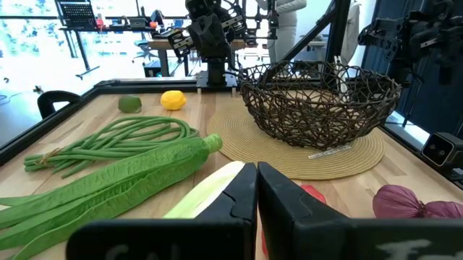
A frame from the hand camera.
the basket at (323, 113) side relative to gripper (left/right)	right
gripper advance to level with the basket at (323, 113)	26.8 centimeters
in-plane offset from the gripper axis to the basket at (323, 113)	right 13.3 centimeters and down 4.3 centimeters
